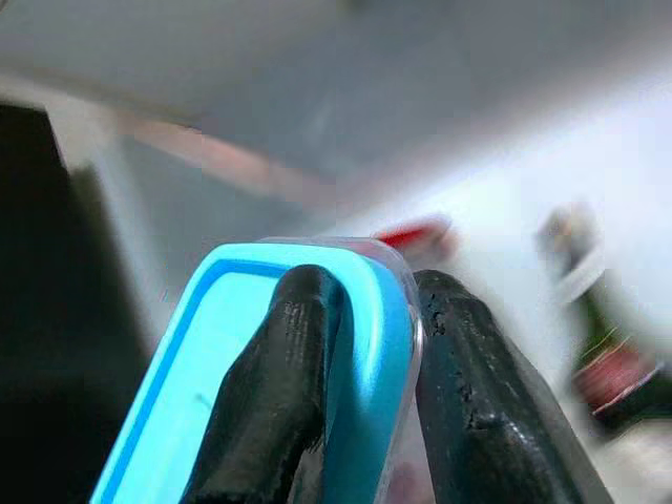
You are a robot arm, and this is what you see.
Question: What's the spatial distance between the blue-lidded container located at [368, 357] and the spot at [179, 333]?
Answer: roughly 13.0 cm

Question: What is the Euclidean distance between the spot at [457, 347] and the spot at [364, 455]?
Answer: roughly 2.6 cm

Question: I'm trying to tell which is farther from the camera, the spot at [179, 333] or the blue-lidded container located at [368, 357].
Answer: the spot at [179, 333]

